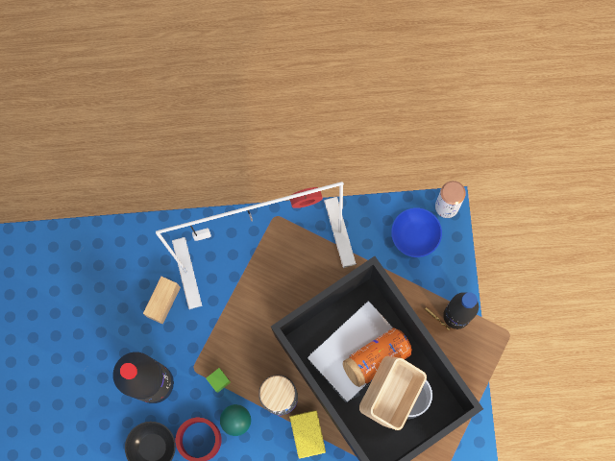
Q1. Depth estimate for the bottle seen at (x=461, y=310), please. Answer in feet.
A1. 7.4

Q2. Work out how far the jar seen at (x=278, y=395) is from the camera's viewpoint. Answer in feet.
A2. 7.4

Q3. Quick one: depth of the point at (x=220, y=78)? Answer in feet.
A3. 10.8

